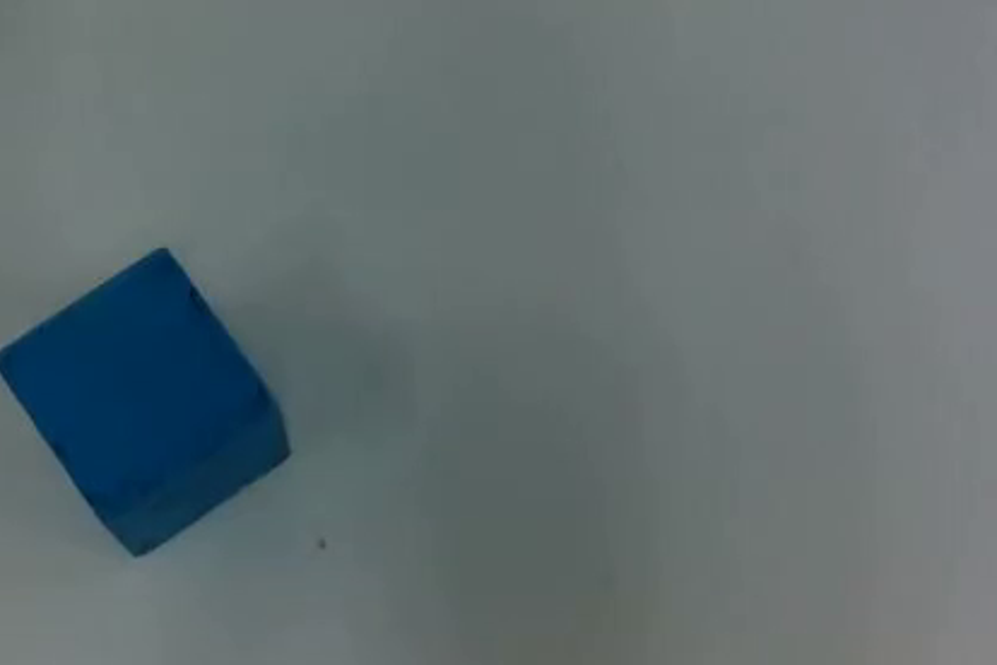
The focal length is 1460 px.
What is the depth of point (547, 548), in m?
0.374
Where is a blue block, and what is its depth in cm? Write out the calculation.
Pixel: (136, 398)
Opposite edges: (78, 299), (218, 504)
Span in pixels = √((218 − 78)² + (504 − 299)²) = 248 px
Physical span ≈ 6.3 cm
Depth = focal length × physical span ÷ span in pixels = 1460 × 6.3 ÷ 248 = 37.1 cm
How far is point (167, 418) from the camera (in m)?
0.336
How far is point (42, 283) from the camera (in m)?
0.400
